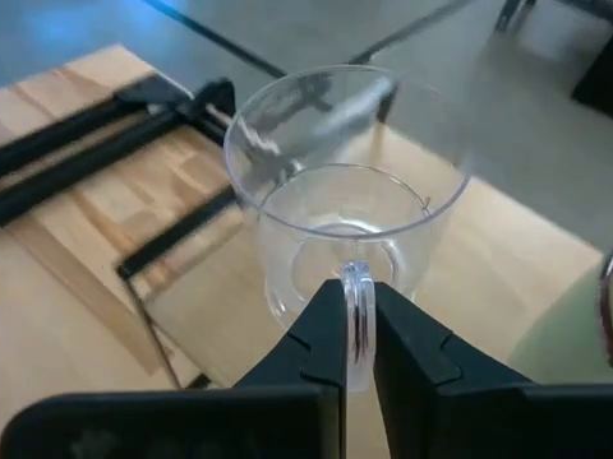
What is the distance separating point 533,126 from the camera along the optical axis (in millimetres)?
2010

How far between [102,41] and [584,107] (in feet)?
8.313

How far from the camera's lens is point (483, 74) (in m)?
2.237

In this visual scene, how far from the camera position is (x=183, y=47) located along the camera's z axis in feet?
6.993

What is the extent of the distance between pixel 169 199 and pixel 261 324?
26.8 cm

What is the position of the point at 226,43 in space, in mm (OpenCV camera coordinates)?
(-416, -974, 2187)

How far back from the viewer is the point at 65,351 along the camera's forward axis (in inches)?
12.78

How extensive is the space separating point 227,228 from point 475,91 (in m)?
2.257

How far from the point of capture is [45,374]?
31.3 centimetres

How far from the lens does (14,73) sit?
188.9 cm

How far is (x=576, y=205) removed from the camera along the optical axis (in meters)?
1.713

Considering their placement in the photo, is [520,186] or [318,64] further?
[318,64]

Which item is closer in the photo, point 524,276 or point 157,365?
point 524,276

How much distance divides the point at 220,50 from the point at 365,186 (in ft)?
7.277

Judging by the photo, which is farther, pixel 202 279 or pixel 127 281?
pixel 202 279

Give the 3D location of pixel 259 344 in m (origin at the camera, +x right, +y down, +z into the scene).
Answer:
(-0.021, 0.052, 0.189)

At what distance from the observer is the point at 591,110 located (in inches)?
84.58
